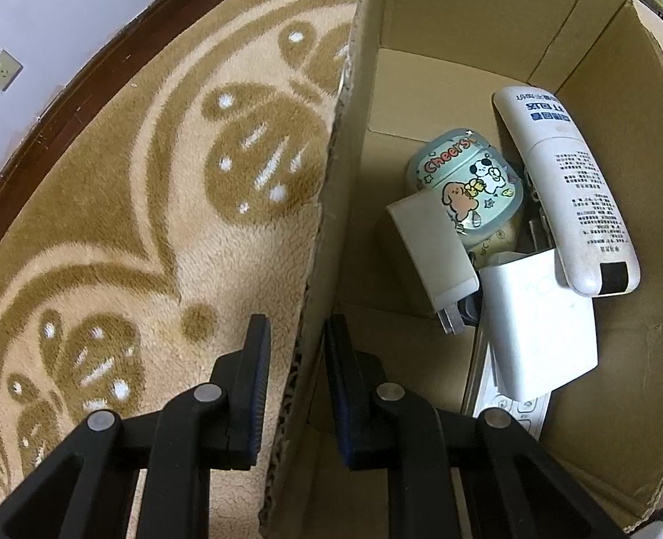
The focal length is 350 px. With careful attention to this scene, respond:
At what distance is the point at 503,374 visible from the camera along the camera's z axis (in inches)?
5.54

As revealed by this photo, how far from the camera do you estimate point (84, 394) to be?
0.610 ft

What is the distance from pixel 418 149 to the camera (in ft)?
0.618

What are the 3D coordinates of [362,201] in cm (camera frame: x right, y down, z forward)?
(1.7, -3.6, 18.5)

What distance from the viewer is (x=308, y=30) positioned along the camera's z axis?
224 mm

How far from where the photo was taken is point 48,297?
200 millimetres

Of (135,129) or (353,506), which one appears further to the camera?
(135,129)

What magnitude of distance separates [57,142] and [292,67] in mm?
954

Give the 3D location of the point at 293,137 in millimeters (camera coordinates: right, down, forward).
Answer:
(-23, -82, 208)

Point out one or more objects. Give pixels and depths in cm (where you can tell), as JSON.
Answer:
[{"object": "open cardboard box", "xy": [603, 51]}, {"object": "white wall charger", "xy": [432, 244], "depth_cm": 14.1}, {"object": "white square adapter block", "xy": [538, 325], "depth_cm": 12.9}, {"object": "pale green round tin", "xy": [466, 182], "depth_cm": 15.8}, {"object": "white remote control", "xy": [570, 188], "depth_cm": 12.8}]

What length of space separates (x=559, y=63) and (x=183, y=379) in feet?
0.984

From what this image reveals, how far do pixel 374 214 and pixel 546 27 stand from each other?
0.154 metres

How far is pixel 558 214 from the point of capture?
12.9 centimetres

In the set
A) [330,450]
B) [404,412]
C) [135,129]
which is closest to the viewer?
[404,412]

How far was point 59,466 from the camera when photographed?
0.047m

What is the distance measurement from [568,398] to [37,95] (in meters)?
1.148

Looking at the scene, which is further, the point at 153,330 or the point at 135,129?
the point at 135,129

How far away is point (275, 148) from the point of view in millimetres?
207
